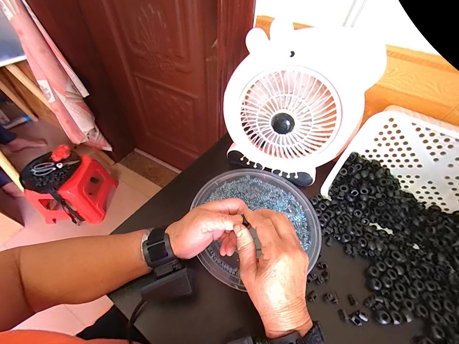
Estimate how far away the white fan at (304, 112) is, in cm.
37.4
